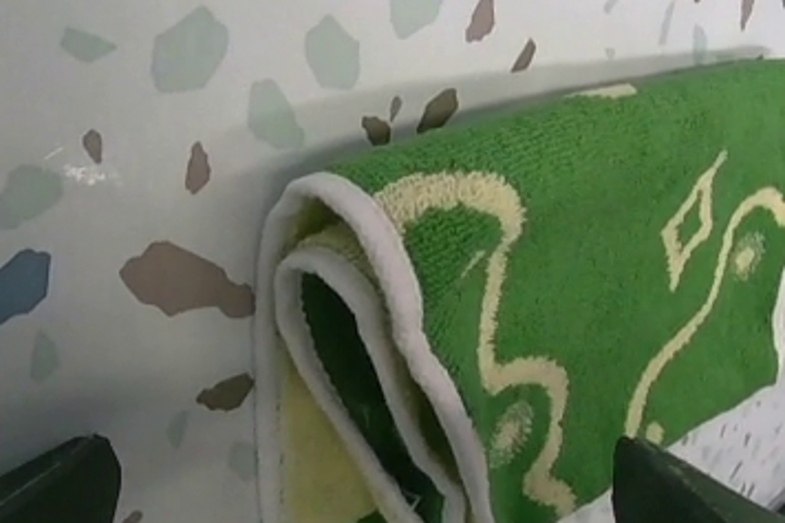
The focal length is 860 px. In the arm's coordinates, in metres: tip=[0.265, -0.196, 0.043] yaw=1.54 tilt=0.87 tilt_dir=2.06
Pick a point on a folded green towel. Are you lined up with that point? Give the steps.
Folded green towel: pixel (570, 283)
Where the gripper would land, going straight down: (233, 379)
Gap right in the image ≈ 0.093 m
Gap up in the image ≈ -0.002 m
Image right, in the arm's axes = (cos(yaw), sin(yaw)) = (cos(1.54), sin(1.54)) = (0.031, 1.000)
Image up, in the arm's axes = (-sin(yaw), cos(yaw)) = (-1.000, 0.031)
Move = gap right × image right + gap up × image up = 0.093 × (0.031, 1.000) + (-0.002) × (-1.000, 0.031) = (0.005, 0.093) m
Target = tip + move = (0.265, -0.196) + (0.005, 0.093) = (0.270, -0.103) m
Distance to move = √(0.005² + 0.093²) = 0.093 m
Lined up (within 0.02 m)? 0.093 ≥ 0.02, so no
